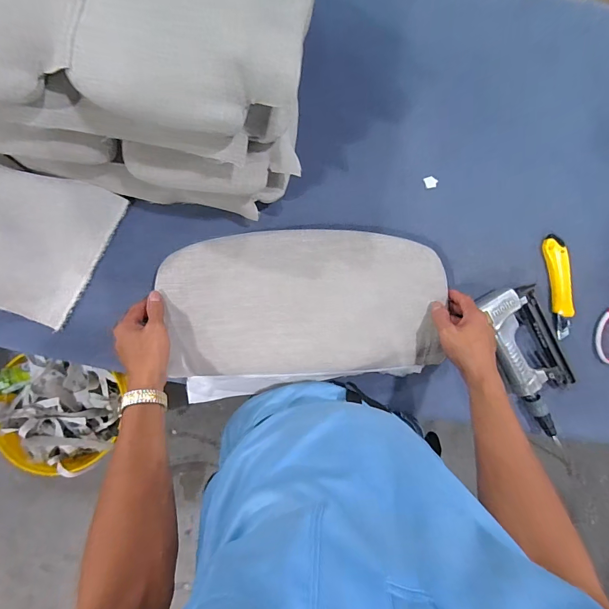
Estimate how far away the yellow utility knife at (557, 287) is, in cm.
59.8
